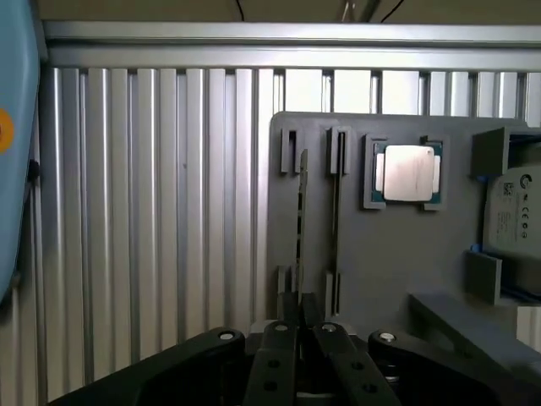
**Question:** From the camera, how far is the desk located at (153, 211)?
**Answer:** Approximately 10.8 in.

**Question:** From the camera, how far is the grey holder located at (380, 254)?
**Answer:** Approximately 10.5 in.

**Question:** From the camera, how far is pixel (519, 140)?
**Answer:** Approximately 8.9 in.

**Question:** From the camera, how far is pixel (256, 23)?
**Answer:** Approximately 10.5 in.

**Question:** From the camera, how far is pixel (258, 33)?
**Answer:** Approximately 10.5 in.

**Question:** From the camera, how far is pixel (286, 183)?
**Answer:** Approximately 10.5 in.

